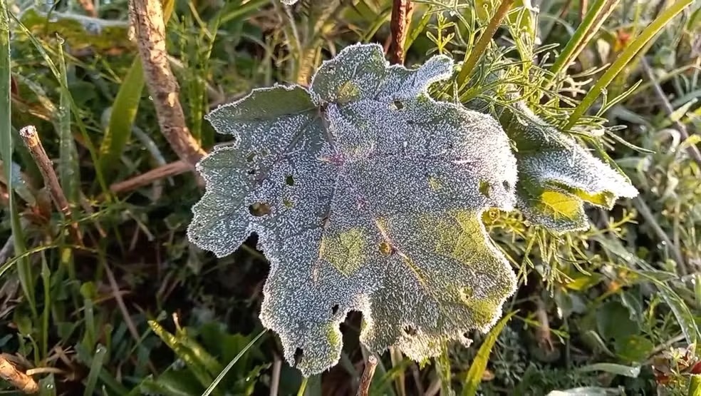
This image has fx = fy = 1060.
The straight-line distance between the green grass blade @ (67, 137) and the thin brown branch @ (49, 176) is 1.0 inches.
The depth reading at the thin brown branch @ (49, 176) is 13.6 inches.
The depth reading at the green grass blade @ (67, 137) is 14.4 inches.
